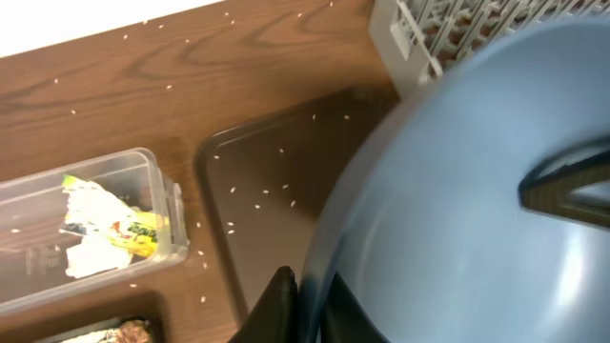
Operator: In this photo, does point x=458, y=201 lie less than 20 centimetres from the point the shot was taken from? Write 1 for yes and 0 for no.
Robot: 1
Operator: Distance of point x=111, y=227 from the lens? (in cm) Use a full sentence.
Robot: Seen from the camera, point x=111, y=227 lies at a depth of 37.2 centimetres.
Operator: Estimate how far from the lens point x=172, y=267 is. (in cm) Tell me briefly.
Robot: Along the camera's viewing axis, point x=172, y=267 is 39.4 centimetres out.
Operator: What's the 3D distance point x=221, y=180 to point x=111, y=227? (in cm) Tell me briefly.
Robot: The estimated distance from point x=111, y=227 to point x=221, y=180 is 14.3 centimetres.
Operator: How much distance separates the camera from point x=404, y=90? (in cm) Tell me briefly.
Robot: The camera sees point x=404, y=90 at a depth of 45.6 centimetres.
Operator: is the camera less than 26 centimetres away from point x=221, y=180
Write 1 for yes and 0 for no.
Robot: 0
Operator: What's the depth of point x=155, y=327 in this frame? (in cm) Tell me briefly.
Robot: Point x=155, y=327 lies at roughly 37.1 centimetres from the camera.
